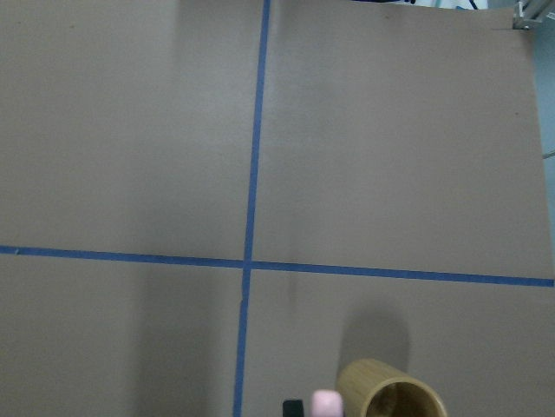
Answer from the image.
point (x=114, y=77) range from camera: 55.4 cm.
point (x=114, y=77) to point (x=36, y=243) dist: 24.3 cm.
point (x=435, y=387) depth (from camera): 48.6 cm.
